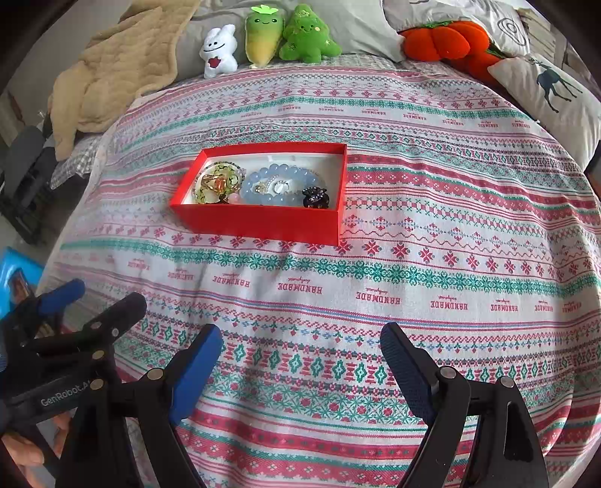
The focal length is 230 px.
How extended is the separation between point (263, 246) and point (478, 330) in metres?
0.231

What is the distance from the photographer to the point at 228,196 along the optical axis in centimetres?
22.0

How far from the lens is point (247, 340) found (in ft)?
0.643

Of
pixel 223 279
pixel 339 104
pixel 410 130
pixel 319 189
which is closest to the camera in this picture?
pixel 319 189

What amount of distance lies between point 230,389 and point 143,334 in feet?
0.397

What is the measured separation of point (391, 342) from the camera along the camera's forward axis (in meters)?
0.097

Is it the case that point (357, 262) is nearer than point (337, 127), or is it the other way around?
point (357, 262)

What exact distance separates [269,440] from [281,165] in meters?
0.251

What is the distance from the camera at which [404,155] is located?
259mm

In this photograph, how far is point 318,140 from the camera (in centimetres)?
27.6

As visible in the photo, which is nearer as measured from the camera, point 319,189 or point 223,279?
point 319,189

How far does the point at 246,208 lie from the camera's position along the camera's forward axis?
19.4 centimetres

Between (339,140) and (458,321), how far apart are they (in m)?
0.259

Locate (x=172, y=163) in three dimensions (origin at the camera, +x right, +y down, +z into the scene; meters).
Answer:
(-0.210, -0.165, 0.310)

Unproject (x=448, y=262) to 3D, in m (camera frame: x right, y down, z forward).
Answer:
(0.146, -0.001, 0.197)

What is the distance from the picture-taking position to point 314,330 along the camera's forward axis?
19.1cm

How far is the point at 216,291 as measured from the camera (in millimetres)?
219
